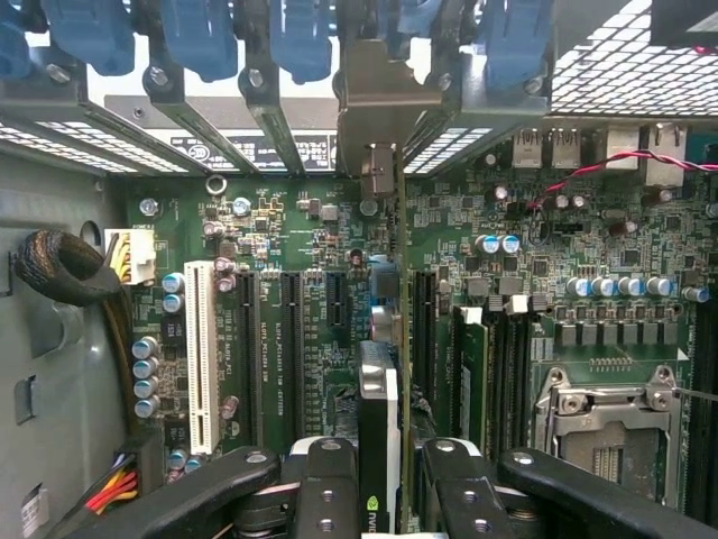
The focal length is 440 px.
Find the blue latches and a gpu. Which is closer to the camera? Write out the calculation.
Blue latches: pixel (303, 34), depth: about 8.3 cm
Gpu: pixel (379, 416), depth: about 12.1 cm
Compare the depths: 8.3 < 12.1
Answer: blue latches
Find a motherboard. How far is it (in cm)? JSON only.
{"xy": [561, 225], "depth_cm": 21.0}
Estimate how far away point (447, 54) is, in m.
0.096
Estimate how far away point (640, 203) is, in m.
0.213
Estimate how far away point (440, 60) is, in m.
0.096
